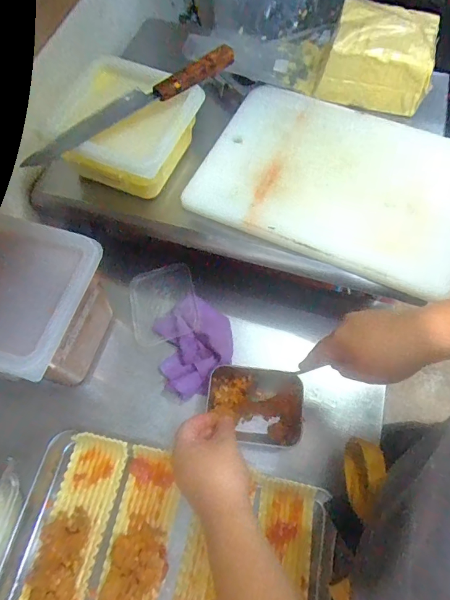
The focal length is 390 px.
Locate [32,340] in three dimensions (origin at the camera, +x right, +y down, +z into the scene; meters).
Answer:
(-0.225, 0.047, 0.459)

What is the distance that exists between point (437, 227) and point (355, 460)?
347 millimetres

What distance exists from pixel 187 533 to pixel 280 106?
0.66m

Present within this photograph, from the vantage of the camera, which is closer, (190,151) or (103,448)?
(103,448)

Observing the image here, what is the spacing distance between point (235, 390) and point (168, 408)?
0.11 m

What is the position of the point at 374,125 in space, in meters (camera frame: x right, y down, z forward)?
(0.243, -0.284, 0.638)

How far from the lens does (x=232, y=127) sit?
0.64m

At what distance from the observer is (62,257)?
0.50 metres

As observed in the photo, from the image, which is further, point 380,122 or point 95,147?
point 380,122

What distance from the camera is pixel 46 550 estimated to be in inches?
19.41

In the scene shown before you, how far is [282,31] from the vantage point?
72.6 cm

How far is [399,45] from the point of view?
598 millimetres

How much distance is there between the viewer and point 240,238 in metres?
0.57

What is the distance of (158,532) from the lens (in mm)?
512

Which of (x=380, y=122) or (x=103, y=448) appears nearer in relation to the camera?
(x=103, y=448)

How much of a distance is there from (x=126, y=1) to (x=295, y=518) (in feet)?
2.91

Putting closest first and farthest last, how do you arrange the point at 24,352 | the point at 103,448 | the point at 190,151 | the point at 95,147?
1. the point at 24,352
2. the point at 95,147
3. the point at 103,448
4. the point at 190,151

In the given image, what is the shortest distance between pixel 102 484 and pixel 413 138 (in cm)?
70.2

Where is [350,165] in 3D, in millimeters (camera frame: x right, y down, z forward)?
(196, -211, 615)

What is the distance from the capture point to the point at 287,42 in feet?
2.38

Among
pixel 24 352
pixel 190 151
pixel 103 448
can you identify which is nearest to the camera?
pixel 24 352

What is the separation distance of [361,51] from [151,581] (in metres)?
0.80

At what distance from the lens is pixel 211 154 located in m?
0.61
